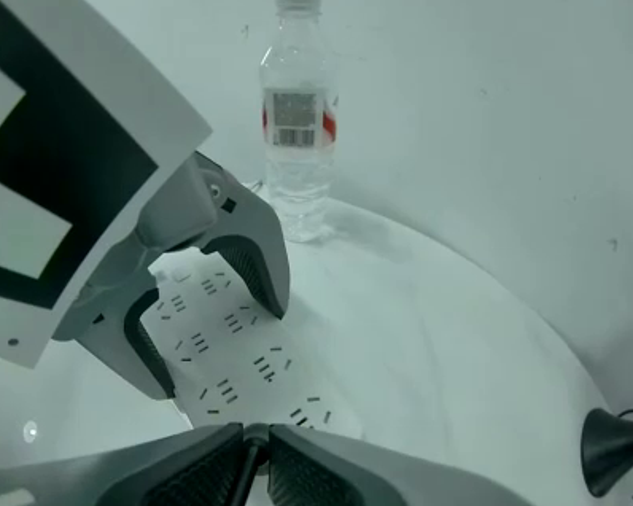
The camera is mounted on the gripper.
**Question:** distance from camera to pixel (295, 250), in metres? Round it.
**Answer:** 0.27m

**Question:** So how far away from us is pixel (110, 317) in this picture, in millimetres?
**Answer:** 95mm

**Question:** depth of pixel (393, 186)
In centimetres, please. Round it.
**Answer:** 32cm

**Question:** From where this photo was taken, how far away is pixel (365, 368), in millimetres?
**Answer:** 179mm

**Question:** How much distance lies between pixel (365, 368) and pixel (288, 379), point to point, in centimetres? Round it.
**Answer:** 7cm

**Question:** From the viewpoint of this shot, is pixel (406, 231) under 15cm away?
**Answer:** no

